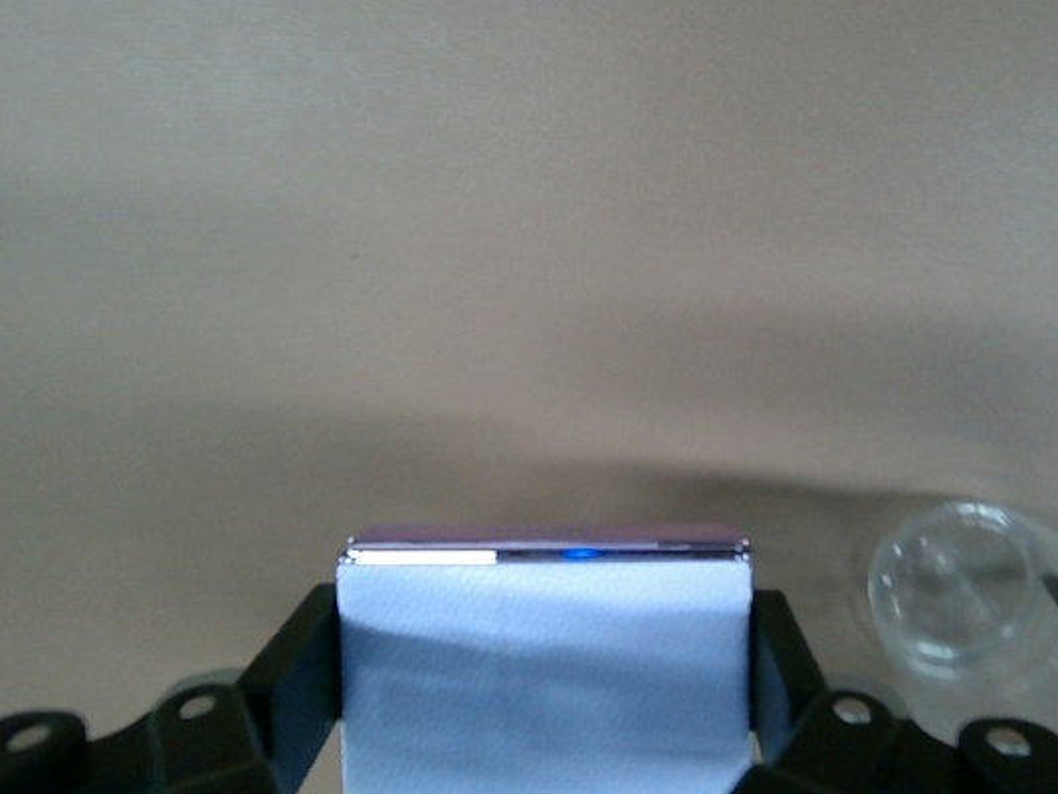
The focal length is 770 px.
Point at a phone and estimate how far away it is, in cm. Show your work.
Pixel: (555, 670)
Edge pixels: (343, 667), (747, 667)
Size in the image = 747 − 343 = 404 px
Actual size ≈ 7.2 cm
Distance = focal length × actual size / size in the image = 770 × 7.2 / 404 = 13.7 cm
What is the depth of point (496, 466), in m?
0.25
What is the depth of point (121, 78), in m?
0.23
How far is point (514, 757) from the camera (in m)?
0.14
